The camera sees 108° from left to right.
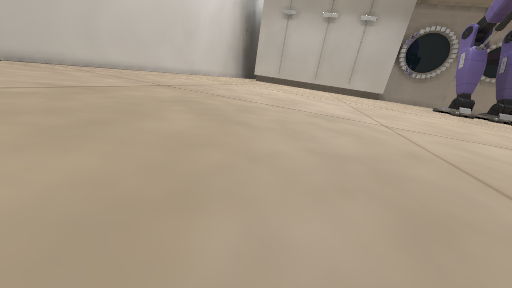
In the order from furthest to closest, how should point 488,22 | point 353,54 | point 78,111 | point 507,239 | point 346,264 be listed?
1. point 353,54
2. point 488,22
3. point 78,111
4. point 507,239
5. point 346,264

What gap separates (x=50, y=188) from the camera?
0.259ft

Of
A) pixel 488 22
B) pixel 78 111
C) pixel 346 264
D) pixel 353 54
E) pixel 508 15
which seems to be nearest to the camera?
pixel 346 264

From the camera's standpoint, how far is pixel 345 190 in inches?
4.42

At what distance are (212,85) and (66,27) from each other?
17.97 inches

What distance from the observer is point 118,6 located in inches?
27.60

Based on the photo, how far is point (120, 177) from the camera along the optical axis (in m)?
0.093

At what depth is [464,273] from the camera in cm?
6.9

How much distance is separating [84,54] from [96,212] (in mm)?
829

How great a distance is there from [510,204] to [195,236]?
201mm

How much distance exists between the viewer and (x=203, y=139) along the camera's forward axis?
158mm

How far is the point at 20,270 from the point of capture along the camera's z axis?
0.049 metres

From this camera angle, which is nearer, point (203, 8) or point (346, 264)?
point (346, 264)

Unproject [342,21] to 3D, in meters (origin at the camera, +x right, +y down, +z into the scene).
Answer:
(0.731, -1.036, 1.591)

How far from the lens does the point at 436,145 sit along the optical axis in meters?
0.267

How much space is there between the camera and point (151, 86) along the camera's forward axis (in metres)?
0.418

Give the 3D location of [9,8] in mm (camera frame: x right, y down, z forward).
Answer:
(-605, -333, 462)

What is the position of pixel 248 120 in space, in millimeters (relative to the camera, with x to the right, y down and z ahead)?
(-10, -31, 245)

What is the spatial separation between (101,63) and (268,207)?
890 mm

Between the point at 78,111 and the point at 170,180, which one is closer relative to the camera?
the point at 170,180

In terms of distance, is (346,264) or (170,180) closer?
(346,264)

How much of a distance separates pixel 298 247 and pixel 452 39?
2.360m

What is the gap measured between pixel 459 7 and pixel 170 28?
2188 millimetres
